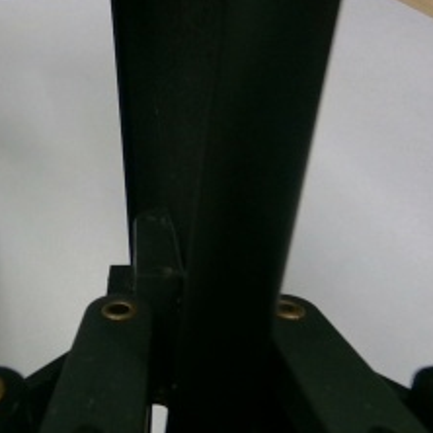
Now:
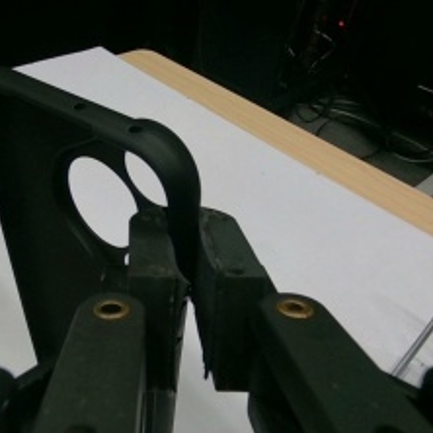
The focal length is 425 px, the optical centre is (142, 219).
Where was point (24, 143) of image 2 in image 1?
moved
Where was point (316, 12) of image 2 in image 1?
out of view
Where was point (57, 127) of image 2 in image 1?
moved
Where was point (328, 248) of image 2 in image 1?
out of view
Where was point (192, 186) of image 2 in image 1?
moved
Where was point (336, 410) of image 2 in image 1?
on the gripper
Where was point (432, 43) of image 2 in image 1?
out of view
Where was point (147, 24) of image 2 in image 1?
out of view
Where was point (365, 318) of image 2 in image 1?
out of view
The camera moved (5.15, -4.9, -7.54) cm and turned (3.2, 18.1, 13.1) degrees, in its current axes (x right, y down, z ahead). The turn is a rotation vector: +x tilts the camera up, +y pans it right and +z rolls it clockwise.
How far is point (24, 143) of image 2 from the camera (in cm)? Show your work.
Same point in image 1: it moved, so can't triangulate
Estimated depth: about 13.4 cm
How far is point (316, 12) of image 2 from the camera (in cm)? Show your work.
Same point in image 1: out of view, so can't triangulate
Estimated depth: about 174.3 cm
